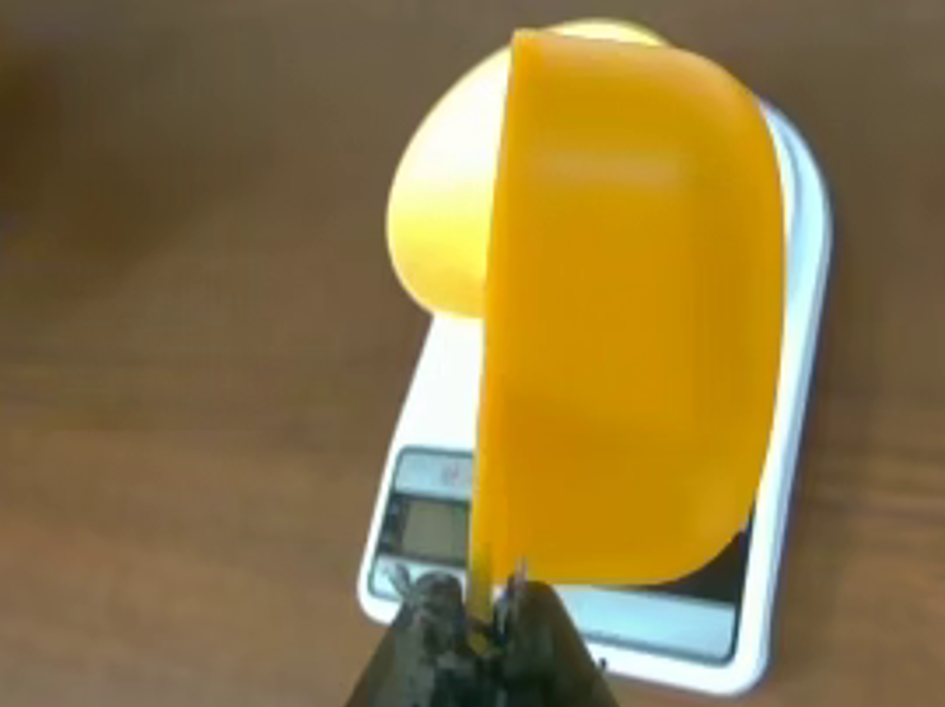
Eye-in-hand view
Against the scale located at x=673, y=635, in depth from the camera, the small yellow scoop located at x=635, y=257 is closer.
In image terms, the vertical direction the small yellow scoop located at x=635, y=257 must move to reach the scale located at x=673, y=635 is down.
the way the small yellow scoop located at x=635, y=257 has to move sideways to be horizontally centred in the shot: left.
